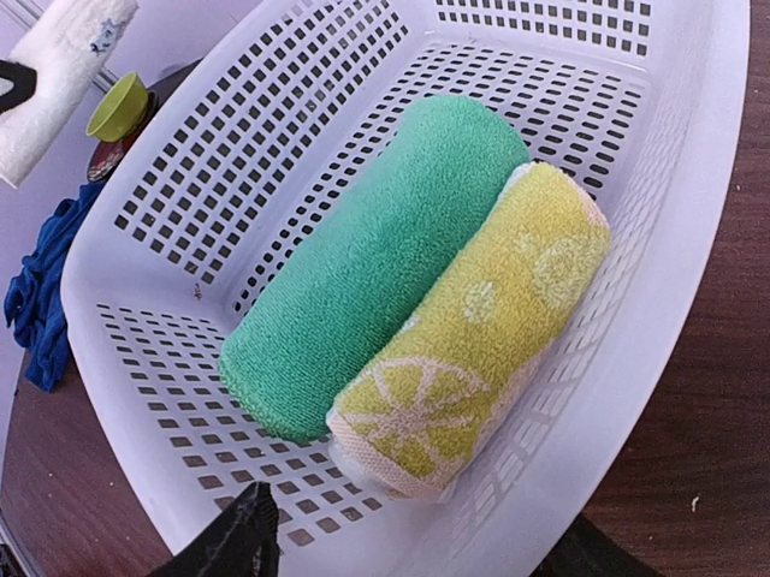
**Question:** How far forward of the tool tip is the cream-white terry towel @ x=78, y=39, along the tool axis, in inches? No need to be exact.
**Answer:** 5 inches

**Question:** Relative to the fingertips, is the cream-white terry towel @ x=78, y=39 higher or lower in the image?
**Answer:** higher

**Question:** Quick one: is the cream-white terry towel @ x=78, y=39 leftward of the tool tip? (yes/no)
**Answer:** yes

